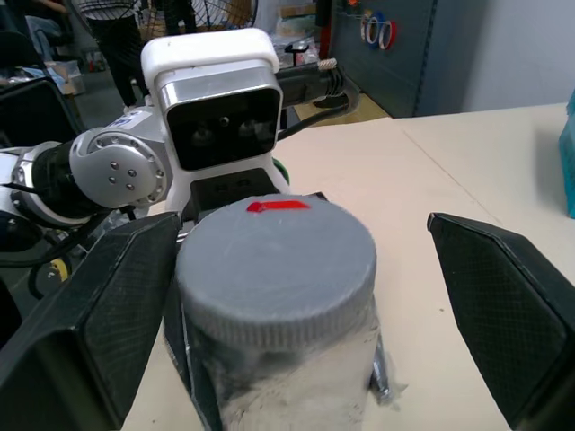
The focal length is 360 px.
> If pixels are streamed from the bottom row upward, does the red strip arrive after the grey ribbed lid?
yes
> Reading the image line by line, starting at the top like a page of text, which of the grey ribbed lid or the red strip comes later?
the grey ribbed lid
